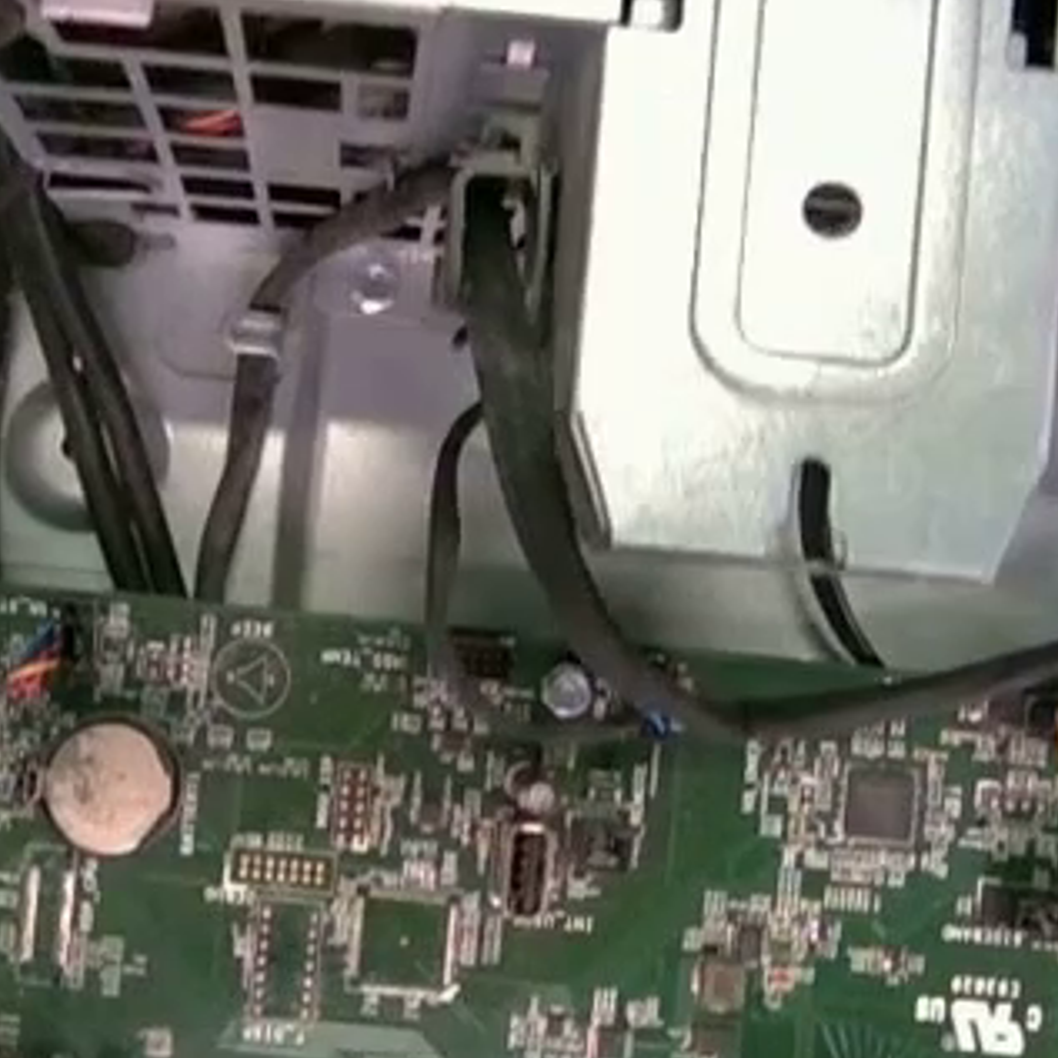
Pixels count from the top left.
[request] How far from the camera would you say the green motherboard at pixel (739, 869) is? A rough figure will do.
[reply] 21 cm.
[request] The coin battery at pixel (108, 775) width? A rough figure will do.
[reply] I'd estimate 2 cm.
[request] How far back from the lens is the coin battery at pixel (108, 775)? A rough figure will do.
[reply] Around 21 cm.
